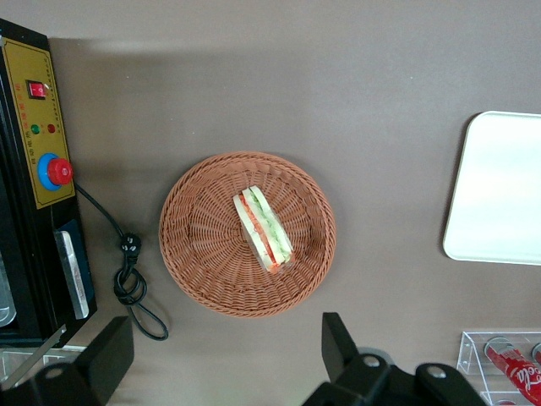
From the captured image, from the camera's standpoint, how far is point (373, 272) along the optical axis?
619 millimetres

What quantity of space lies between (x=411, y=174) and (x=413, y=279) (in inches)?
7.99

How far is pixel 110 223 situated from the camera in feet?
1.956

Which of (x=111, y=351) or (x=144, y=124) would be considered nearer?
(x=111, y=351)

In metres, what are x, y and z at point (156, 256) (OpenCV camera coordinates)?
(-0.217, 0.093, 0.613)

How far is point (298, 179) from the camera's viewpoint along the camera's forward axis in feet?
1.710

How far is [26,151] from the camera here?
0.456 metres

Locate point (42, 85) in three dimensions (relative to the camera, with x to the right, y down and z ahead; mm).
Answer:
(-350, -184, 495)

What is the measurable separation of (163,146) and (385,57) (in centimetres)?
39.4

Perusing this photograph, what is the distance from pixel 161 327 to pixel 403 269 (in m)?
0.484

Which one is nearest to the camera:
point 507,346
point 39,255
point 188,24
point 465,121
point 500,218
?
point 39,255

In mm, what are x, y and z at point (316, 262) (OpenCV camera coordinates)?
(76, 96, 567)

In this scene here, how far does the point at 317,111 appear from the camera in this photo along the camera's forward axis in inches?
21.46

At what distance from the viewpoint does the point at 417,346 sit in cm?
65.9

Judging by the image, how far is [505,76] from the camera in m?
0.530

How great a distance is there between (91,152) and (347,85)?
0.448 meters

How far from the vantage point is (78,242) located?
1.858 ft

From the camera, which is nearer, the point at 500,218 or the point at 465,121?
the point at 465,121

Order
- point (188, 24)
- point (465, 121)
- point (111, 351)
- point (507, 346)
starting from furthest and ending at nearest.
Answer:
point (507, 346)
point (465, 121)
point (188, 24)
point (111, 351)

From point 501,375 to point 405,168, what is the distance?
1.606ft

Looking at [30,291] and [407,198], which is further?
[407,198]

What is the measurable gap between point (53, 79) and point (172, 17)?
0.704 ft

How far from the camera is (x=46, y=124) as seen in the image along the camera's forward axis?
50.1cm
